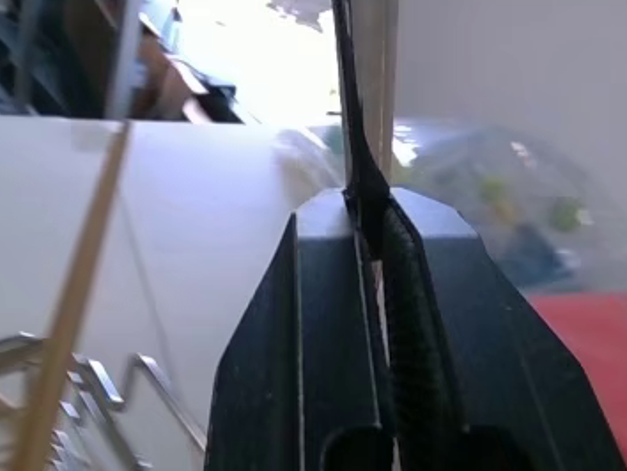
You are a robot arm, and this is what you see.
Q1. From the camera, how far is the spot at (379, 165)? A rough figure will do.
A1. 10 cm.

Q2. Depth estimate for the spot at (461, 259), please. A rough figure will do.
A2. 8 cm.

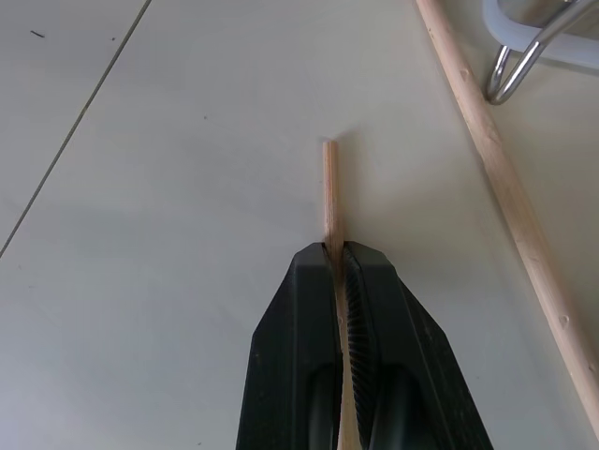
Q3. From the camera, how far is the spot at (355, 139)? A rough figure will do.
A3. 10 cm.

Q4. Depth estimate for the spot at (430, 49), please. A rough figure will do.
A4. 10 cm.

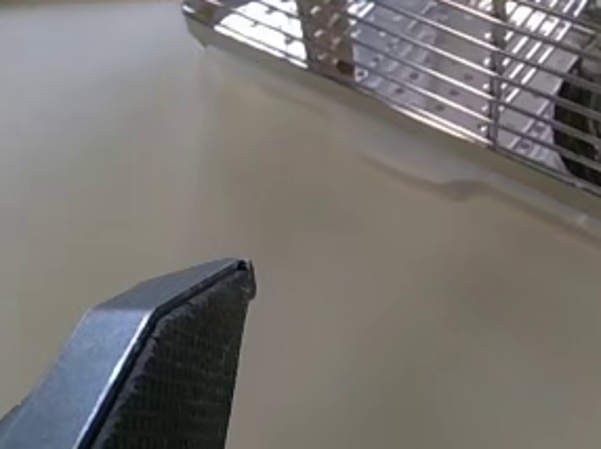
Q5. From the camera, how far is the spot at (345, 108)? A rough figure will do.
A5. 32 cm.

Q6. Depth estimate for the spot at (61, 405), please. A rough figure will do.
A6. 7 cm.

